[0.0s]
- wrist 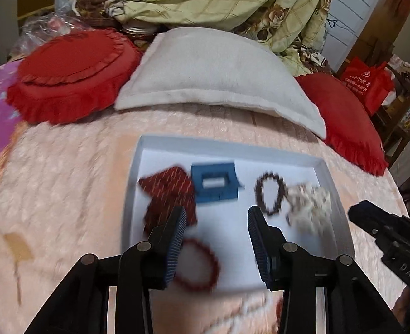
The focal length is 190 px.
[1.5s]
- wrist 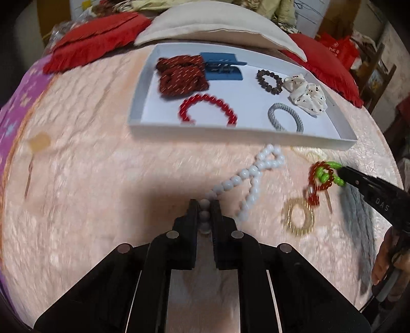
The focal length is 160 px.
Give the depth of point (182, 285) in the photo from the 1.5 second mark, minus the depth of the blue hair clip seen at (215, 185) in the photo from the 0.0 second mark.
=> -15.1 centimetres.
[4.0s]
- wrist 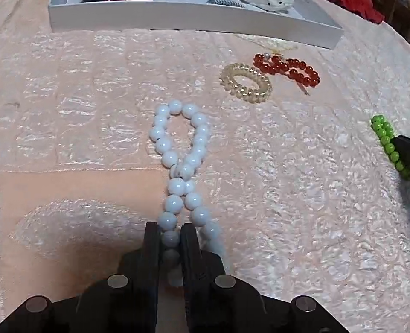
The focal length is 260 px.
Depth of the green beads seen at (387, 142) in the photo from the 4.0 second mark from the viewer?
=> 20.7 centimetres.
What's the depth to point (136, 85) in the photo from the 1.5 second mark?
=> 14.5 centimetres.
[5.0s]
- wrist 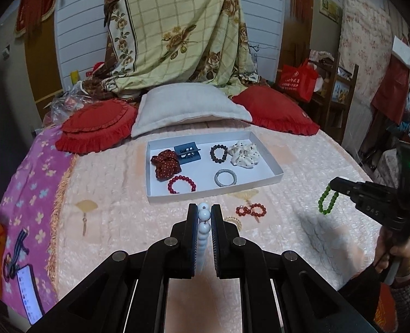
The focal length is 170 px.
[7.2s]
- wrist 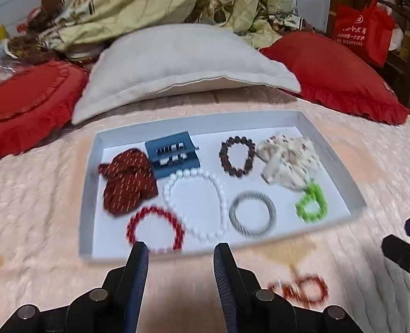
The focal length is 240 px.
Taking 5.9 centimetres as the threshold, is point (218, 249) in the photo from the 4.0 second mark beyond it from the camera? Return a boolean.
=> True
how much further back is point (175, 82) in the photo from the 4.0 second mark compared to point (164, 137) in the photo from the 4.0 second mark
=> 2.9 centimetres.
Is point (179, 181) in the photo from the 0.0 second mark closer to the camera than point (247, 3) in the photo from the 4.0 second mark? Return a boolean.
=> True
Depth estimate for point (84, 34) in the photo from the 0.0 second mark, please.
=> 31.3 centimetres.
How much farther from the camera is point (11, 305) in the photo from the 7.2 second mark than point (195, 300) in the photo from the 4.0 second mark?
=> 10.4 centimetres.
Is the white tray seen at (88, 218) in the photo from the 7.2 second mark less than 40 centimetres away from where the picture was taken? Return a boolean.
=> True
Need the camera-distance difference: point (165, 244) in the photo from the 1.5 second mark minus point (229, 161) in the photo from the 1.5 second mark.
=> -7.9 centimetres.
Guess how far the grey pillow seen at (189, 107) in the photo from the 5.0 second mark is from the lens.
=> 54.3 centimetres.
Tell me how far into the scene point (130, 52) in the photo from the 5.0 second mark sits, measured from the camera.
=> 81.5 centimetres.
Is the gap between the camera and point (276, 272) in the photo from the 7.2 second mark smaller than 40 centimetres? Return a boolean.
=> True
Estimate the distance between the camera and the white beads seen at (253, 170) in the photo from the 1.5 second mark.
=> 14.9 centimetres.
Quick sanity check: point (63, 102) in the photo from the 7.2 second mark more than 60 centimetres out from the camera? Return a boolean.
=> False
